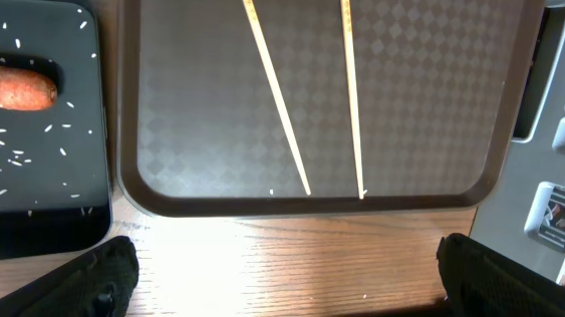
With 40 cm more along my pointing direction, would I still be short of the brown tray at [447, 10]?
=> no
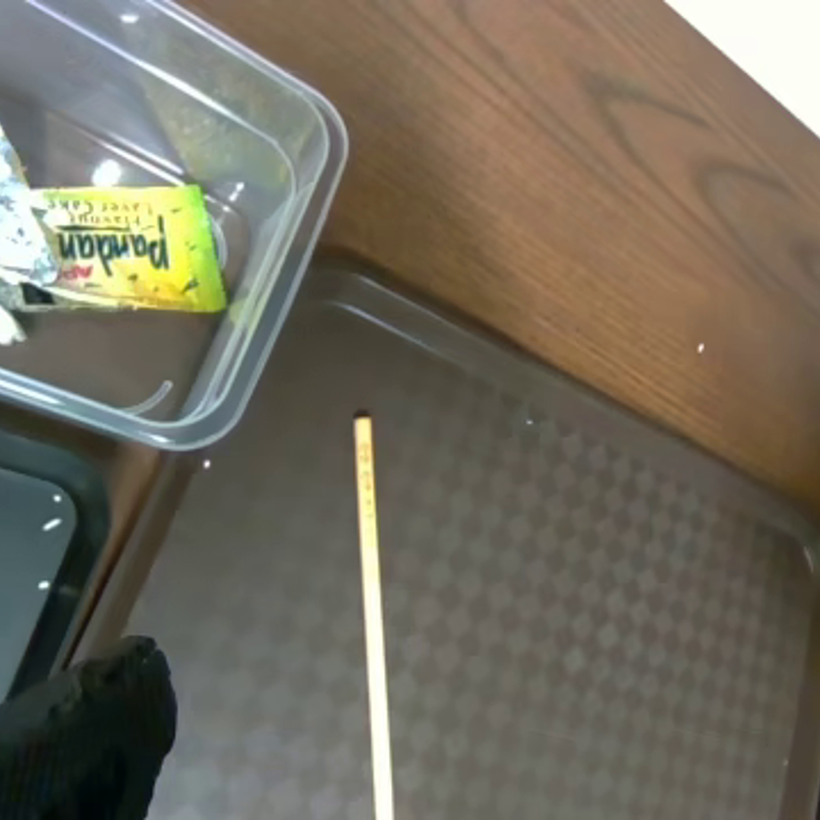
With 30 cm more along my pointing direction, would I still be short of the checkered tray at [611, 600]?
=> no
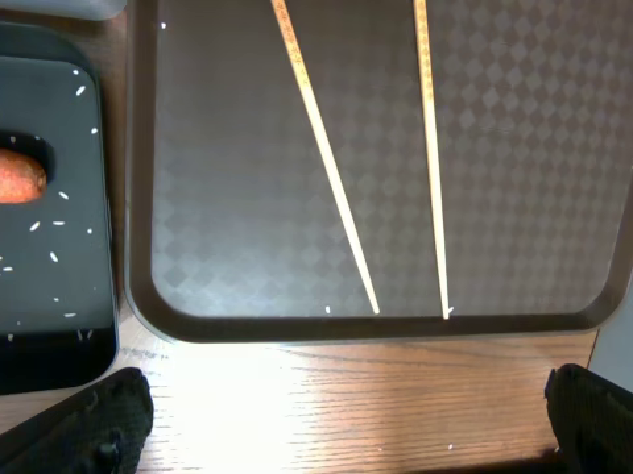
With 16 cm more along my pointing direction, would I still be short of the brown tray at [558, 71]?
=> yes
